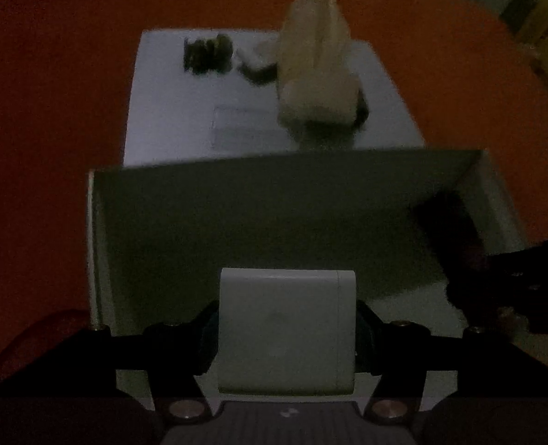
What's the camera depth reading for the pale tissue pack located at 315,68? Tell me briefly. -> Around 34 centimetres.
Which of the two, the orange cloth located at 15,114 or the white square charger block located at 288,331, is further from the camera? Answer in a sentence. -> I'd go with the orange cloth.
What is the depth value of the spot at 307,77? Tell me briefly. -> Approximately 34 centimetres.
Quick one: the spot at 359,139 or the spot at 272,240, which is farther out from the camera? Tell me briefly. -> Probably the spot at 359,139.
